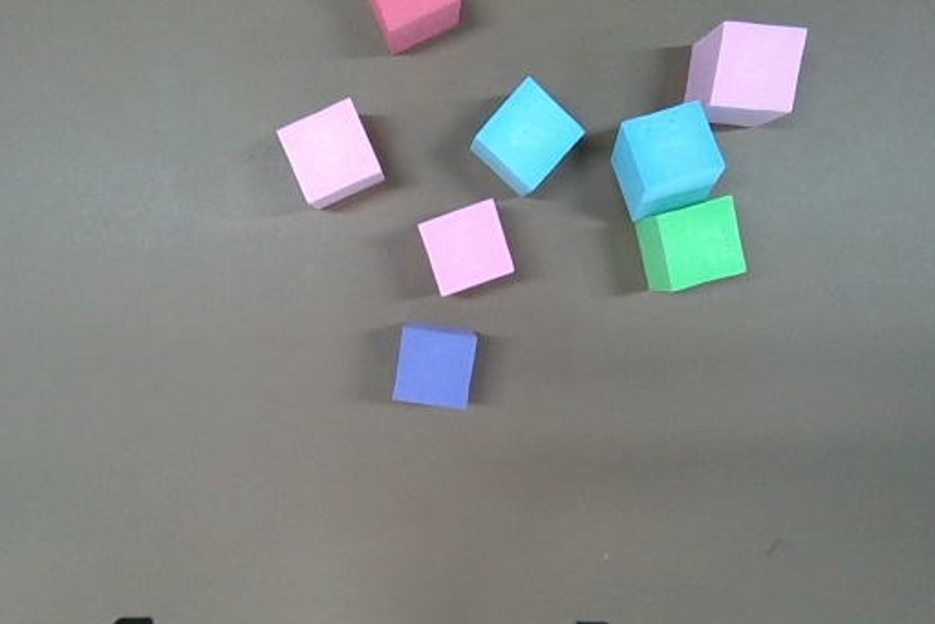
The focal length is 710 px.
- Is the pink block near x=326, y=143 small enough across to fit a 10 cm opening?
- Yep.
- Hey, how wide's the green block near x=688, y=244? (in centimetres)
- Something like 7.3 cm.
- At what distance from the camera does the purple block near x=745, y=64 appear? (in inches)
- Depth: 20.8 in.
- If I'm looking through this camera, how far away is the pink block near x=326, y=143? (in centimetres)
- Depth: 54.6 cm.
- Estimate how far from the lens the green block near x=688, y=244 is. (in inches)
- Somewhere near 21.6 in.
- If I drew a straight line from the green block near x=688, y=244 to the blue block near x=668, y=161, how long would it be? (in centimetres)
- Roughly 6.5 cm in a straight line.
